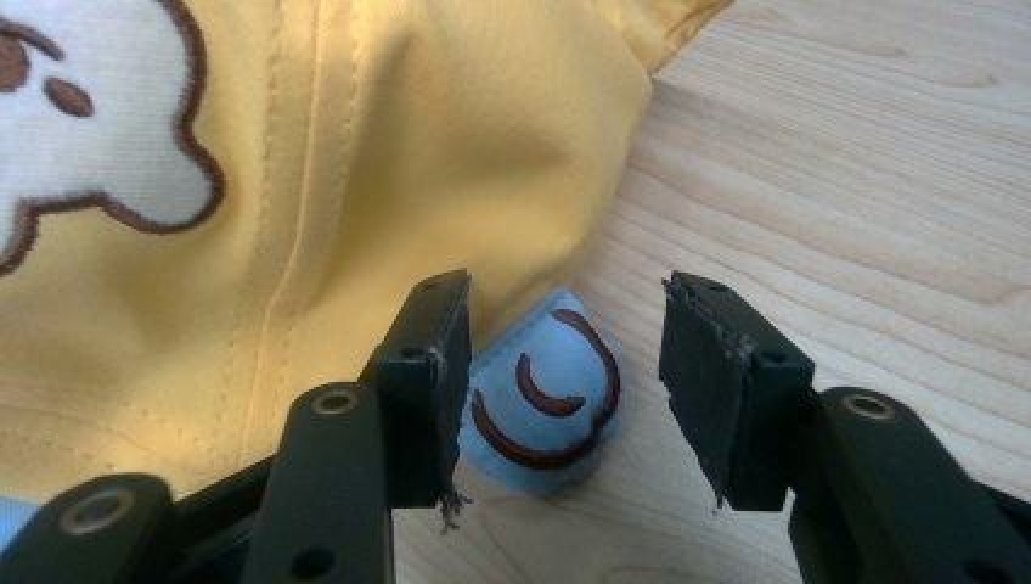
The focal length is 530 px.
distance camera the light blue ear at pixel [545, 383]
Give it in cm. Digits only.
12.6
Please work out how wide the light blue ear at pixel [545, 383] is. Give it in cm. Digits only.
4.3
